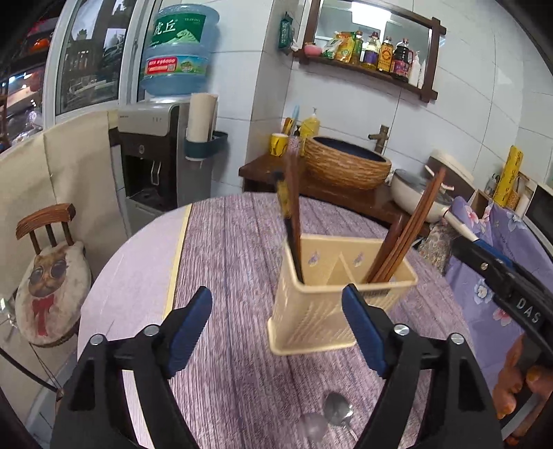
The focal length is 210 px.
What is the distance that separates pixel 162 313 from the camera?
10.35 inches

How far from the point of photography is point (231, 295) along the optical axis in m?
0.318

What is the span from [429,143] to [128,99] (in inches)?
58.41

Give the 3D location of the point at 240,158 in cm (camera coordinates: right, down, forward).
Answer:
(-15.1, -30.7, 83.6)

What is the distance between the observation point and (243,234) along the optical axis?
0.448 metres

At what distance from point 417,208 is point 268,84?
819mm

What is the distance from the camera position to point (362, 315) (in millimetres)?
85

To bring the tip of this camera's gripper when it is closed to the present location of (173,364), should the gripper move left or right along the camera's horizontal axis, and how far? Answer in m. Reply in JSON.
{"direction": "left", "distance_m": 0.038}

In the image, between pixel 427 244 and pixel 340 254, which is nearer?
pixel 340 254

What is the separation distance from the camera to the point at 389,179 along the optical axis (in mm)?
944

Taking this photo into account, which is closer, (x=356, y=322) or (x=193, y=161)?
(x=356, y=322)

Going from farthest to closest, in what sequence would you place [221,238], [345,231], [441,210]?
[441,210]
[345,231]
[221,238]

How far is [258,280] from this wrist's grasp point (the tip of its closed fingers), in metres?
0.229

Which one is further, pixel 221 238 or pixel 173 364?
pixel 221 238

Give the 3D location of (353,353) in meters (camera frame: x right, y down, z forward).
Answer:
(0.114, 0.181, 0.264)

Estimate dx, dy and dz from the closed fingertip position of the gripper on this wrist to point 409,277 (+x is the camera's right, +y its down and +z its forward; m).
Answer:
(0.147, 0.016, 0.069)

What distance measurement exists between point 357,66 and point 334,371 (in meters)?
1.121

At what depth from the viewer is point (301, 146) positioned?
3.214 feet

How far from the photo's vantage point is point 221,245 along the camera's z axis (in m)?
0.412

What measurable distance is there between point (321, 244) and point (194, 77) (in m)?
0.746

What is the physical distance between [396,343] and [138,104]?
0.892m

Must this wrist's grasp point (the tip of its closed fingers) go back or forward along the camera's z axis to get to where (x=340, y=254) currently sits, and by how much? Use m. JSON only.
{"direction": "forward", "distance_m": 0.106}

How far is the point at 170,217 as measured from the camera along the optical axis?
0.447 metres

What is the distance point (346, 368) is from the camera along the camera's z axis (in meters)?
0.243

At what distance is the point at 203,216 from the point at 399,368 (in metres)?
0.478

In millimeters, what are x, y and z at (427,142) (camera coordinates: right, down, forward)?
(808, -481, 855)

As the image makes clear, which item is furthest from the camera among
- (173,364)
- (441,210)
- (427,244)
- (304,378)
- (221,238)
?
(427,244)
